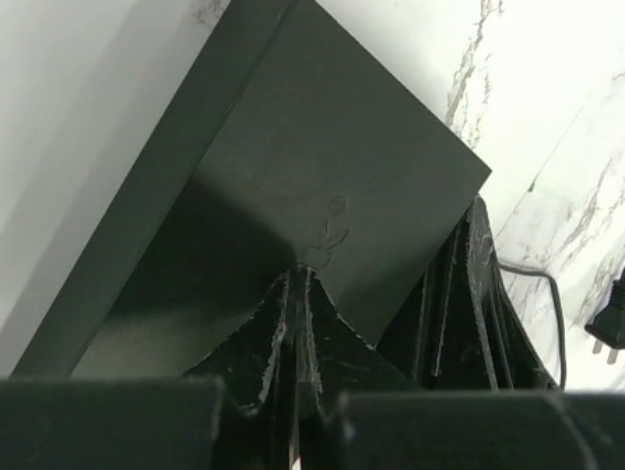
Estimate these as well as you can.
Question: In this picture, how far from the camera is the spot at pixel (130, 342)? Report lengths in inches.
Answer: about 5.2 in

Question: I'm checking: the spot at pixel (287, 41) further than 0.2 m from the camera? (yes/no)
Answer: no

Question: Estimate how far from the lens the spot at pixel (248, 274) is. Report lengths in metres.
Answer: about 0.144 m

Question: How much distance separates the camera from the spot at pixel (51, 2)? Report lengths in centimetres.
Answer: about 10.9 cm

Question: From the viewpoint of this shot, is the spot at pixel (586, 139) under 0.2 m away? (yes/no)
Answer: no

